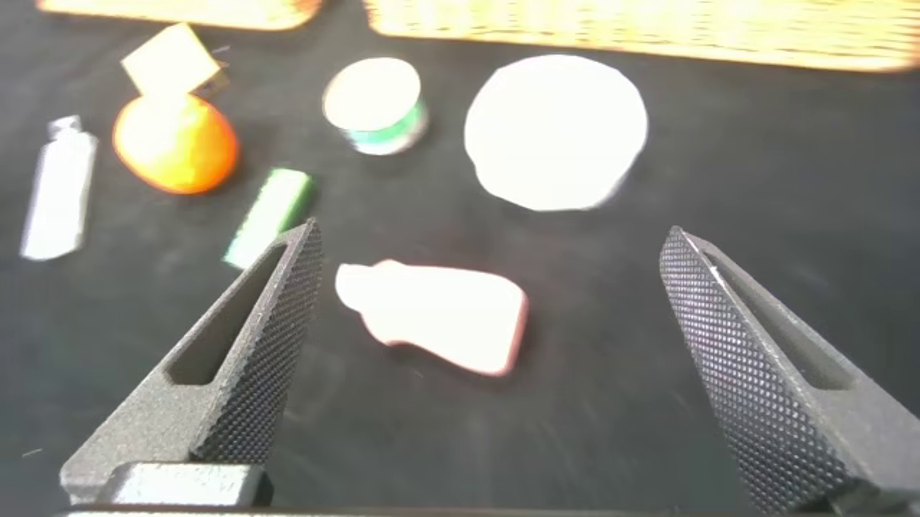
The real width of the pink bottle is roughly 1.9 inches.
